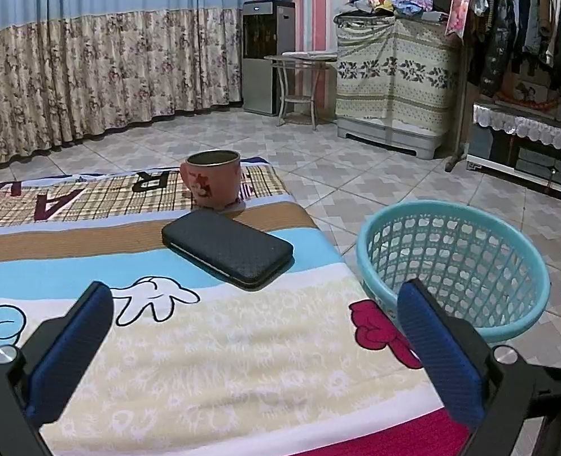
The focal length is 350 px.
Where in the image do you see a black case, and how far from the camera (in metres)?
[227,248], 0.384 metres

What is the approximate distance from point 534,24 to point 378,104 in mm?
1139

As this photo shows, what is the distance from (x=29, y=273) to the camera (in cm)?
33.4

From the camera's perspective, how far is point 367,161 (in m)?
2.000

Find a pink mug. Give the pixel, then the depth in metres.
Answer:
(211, 177), 0.455 metres

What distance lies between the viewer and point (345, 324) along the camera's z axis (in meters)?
0.307

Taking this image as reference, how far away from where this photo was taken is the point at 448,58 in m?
1.712

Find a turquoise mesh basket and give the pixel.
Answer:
(456, 267)

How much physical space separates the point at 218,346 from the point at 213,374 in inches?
1.19

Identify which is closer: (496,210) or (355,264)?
(355,264)

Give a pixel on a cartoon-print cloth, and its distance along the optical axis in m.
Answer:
[224,375], 0.257 m

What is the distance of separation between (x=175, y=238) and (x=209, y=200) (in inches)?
3.71

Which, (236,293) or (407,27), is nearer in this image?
(236,293)

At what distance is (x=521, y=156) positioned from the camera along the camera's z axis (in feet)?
5.492

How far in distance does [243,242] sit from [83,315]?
1.017ft

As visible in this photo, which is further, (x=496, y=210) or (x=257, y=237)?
(x=496, y=210)

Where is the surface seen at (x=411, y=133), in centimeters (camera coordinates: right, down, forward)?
(83.4, -56.9, 202.0)

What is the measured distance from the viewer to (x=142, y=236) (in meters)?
0.425

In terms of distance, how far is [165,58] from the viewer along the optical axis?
2.481 m

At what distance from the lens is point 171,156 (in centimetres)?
202.1

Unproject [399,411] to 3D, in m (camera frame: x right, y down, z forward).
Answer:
(0.089, 0.139, 0.223)
